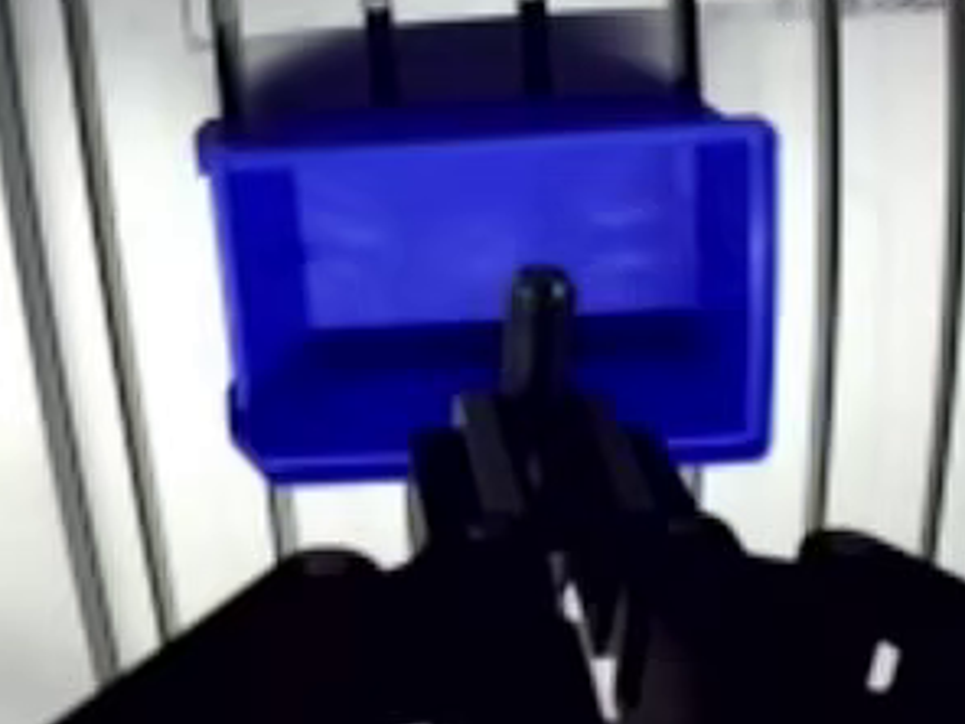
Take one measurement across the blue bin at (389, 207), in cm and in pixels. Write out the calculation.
Physical size ≈ 16.7 cm
Edge pixels: (227, 301), (774, 272)
Size in pixels = √((774 − 227)² + (301 − 272)²) = 548 px
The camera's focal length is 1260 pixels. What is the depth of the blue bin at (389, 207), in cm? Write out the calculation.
Depth = focal length × physical size ÷ size in pixels = 1260 × 16.7 ÷ 548 = 38.4 cm
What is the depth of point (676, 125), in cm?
33.4
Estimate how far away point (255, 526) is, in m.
0.460
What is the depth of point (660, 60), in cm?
39.4
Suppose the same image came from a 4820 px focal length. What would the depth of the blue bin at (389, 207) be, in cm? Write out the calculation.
Depth = focal length × physical size ÷ size in pixels = 4820 × 16.7 ÷ 548 = 146.9 cm
